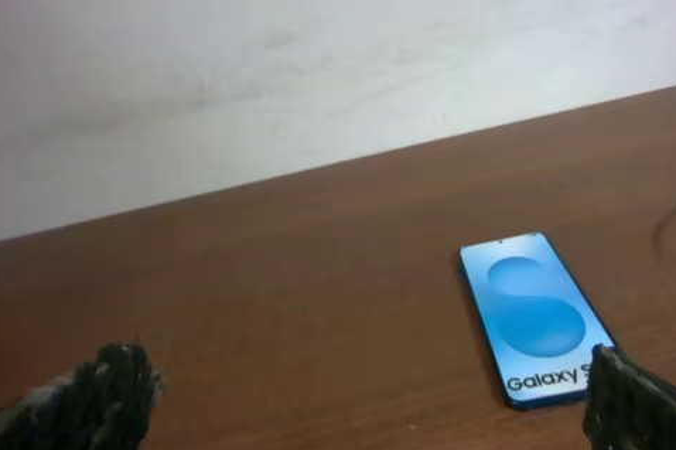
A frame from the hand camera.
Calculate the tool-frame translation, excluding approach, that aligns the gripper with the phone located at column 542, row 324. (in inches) Right 4.3 in, down 5.2 in.
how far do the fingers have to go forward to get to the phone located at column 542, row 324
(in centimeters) 17.2 cm.
